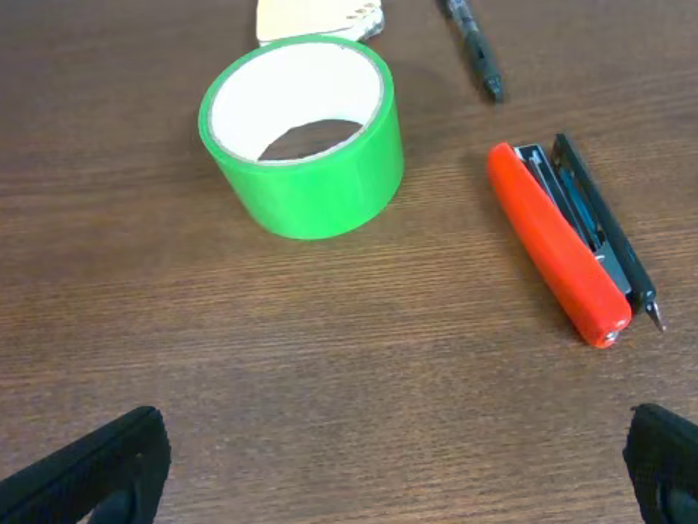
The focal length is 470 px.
Input: Suppose a half-photo thumbnail must exclude the pen @ 476,42. Which half, left or right, should it show?
Output: Left
Input: Scanning the photo from the right edge inward, does the pen @ 476,42 show up earlier than the green tape roll @ 310,79?
Output: Yes
Input: If the gripper's shell got scuffed by the green tape roll @ 310,79, which side, right or left in the camera's view, would the scuff least likely be on?
Output: Right
